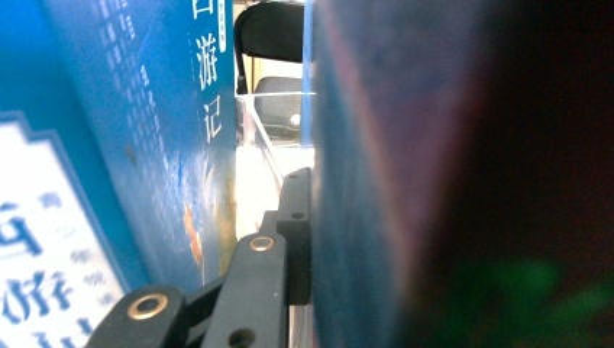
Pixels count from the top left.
<question>quick q: the surface at column 77, row 154 under 0.02 m from the cam? (yes/no)</question>
<answer>no</answer>
<question>What's the distance from my viewpoint to the surface at column 226, row 26 in metres? Tell me briefly.</question>
<answer>Close to 0.183 m.</answer>
<question>What's the spatial distance between the surface at column 293, row 39 and the surface at column 129, row 254 in metres? Tell me briefly.</question>
<answer>About 0.872 m, straight-line.</answer>
<question>What's nearer the camera in this picture, the surface at column 293, row 39 or the surface at column 73, row 126? Tell me briefly.</question>
<answer>Closer: the surface at column 73, row 126</answer>
<question>What's the range from the camera to the surface at column 129, row 254 in metres? Tell me briefly.</question>
<answer>Roughly 0.057 m.</answer>
<question>depth of the surface at column 118, row 173
Answer in metres. Tell me briefly.</question>
<answer>0.053 m from the camera.</answer>
<question>How much distance separates the camera from the surface at column 19, row 232 in metres? Answer in a sentence.</question>
<answer>The camera is 0.046 m from the surface at column 19, row 232.</answer>
